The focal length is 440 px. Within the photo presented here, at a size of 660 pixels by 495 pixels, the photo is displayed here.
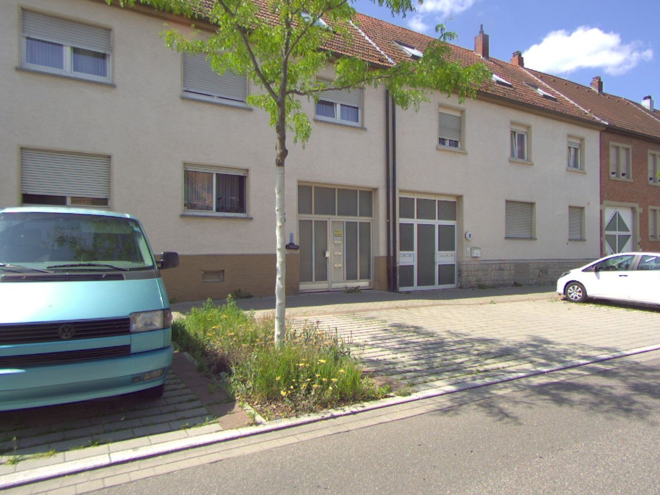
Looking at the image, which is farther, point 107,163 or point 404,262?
point 404,262

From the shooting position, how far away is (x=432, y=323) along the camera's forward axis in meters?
8.71

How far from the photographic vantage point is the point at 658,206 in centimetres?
2568

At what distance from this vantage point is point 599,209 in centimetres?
2218

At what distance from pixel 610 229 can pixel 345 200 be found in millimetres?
16473

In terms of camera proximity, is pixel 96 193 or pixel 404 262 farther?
pixel 404 262

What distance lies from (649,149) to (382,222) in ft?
63.7

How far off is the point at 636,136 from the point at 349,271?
19.5 metres

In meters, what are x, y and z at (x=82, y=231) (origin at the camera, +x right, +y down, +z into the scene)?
(-2.55, -0.16, 4.43)

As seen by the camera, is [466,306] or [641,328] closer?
[641,328]

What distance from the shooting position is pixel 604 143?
22544 mm

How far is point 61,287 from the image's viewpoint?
11.7 feet

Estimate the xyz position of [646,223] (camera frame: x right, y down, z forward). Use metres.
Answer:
(17.27, -1.28, 25.05)

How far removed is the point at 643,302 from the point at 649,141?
1640 cm

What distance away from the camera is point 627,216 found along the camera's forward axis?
24.0 meters

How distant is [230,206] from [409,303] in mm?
5393

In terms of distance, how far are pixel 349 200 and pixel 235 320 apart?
26.9 feet

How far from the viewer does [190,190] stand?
1153 cm

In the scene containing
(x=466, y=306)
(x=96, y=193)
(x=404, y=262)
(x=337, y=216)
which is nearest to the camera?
(x=96, y=193)

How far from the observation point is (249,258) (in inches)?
466

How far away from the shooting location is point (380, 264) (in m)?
14.4

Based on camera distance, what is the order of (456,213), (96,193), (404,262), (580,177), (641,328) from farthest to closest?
(580,177), (456,213), (404,262), (96,193), (641,328)

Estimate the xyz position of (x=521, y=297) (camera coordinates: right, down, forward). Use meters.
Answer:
(5.68, 1.43, 13.45)
